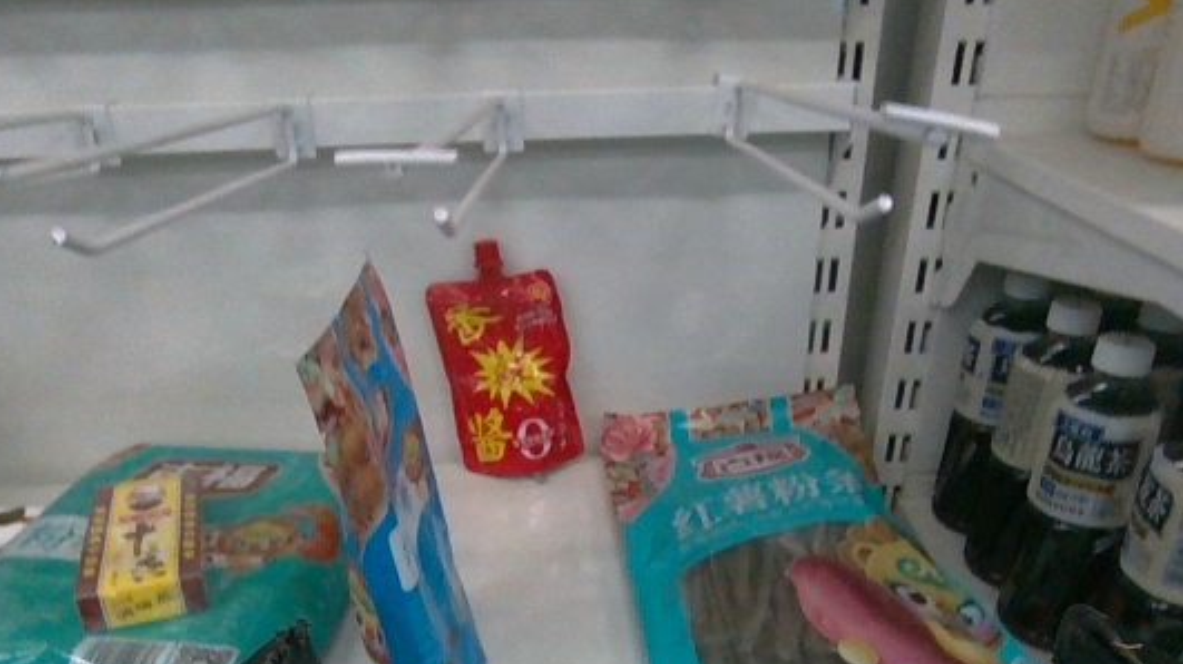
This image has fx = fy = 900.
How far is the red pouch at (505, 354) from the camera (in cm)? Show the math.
Physical span ≈ 17.8 cm
Edge pixels: (479, 241), (533, 473)
Apparent span = √((533 − 479)² + (473 − 241)²) = 238 px
Depth = focal length × physical span ÷ apparent span = 900 × 17.8 ÷ 238 = 67.3 cm
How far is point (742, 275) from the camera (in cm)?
66.9
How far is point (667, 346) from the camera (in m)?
0.692
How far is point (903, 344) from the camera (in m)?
0.709
